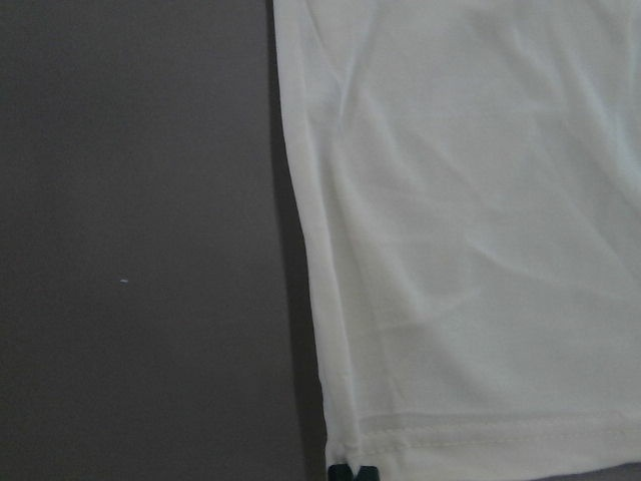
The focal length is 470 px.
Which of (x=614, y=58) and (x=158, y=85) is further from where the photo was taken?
(x=614, y=58)

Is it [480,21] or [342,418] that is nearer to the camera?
[342,418]

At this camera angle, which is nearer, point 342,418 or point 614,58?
point 342,418

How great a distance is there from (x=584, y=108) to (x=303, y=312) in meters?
0.138

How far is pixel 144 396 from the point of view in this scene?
0.527ft

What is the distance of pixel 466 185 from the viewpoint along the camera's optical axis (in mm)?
180

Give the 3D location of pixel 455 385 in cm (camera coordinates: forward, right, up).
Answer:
(17.3, 5.0, -5.3)

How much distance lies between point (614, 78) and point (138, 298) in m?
0.204

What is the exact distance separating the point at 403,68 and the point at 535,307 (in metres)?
0.105

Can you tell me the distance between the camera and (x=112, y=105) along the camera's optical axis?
6.54 inches

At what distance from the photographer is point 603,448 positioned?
18.0 centimetres

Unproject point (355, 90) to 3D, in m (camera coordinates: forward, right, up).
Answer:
(0.176, 0.013, 0.058)

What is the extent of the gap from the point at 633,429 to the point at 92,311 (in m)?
0.208

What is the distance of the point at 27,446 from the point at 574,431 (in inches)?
7.76

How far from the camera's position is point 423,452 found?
0.170 metres

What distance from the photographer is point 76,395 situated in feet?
0.518

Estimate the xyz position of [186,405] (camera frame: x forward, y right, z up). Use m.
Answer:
(0.162, -0.047, -0.056)

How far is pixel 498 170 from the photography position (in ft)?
0.597

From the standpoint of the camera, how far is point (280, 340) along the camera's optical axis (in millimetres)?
168

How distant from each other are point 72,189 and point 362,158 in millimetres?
104

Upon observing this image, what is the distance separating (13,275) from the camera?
0.158m
